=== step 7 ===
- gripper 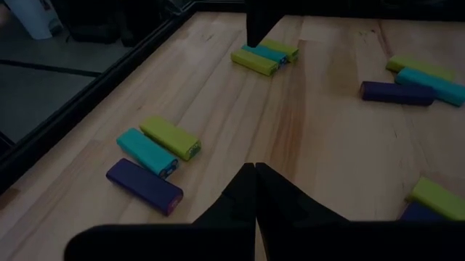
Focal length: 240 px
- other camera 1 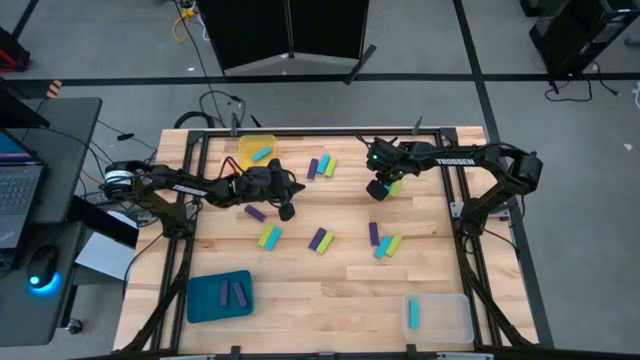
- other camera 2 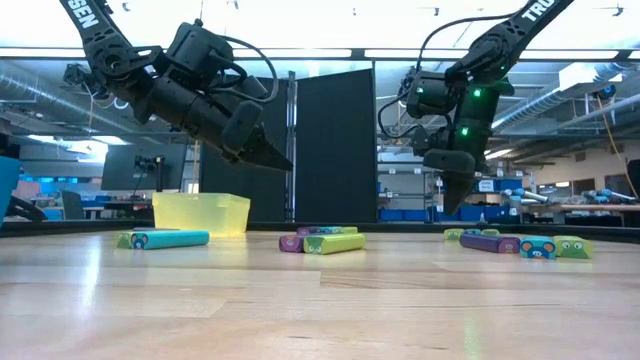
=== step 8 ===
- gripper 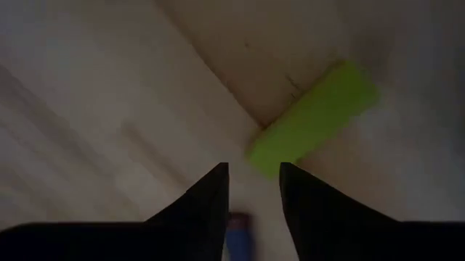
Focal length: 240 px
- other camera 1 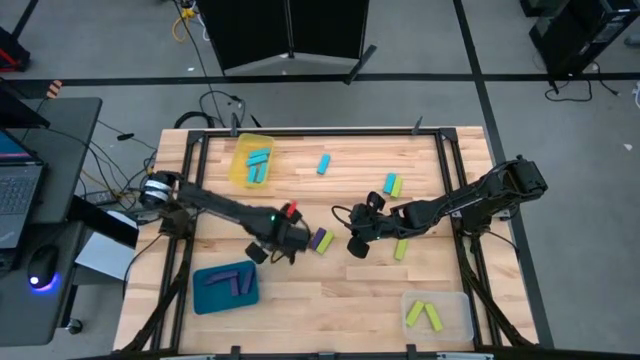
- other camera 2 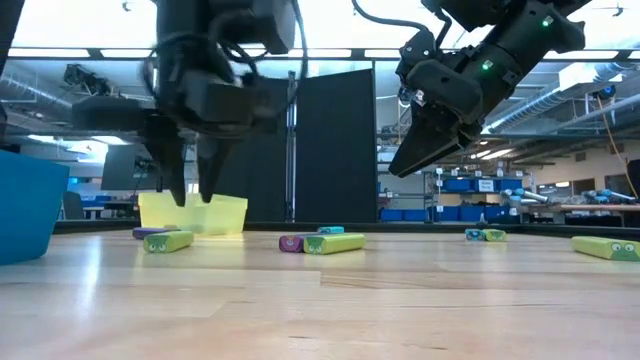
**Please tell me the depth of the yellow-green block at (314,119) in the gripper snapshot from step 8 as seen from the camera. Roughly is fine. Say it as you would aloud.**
five inches

